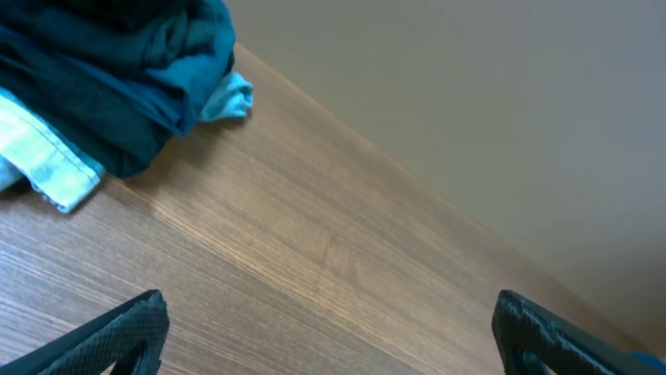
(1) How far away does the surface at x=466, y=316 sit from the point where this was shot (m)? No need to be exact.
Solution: The distance between the camera and the surface at x=466, y=316 comes out to 0.43 m.
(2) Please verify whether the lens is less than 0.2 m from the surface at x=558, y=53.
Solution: no
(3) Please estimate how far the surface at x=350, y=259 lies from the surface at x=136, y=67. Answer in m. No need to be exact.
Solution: A string stretched from the surface at x=350, y=259 to the surface at x=136, y=67 would measure 0.26 m.
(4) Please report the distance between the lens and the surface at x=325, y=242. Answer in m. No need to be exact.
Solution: The range from the camera to the surface at x=325, y=242 is 0.36 m.
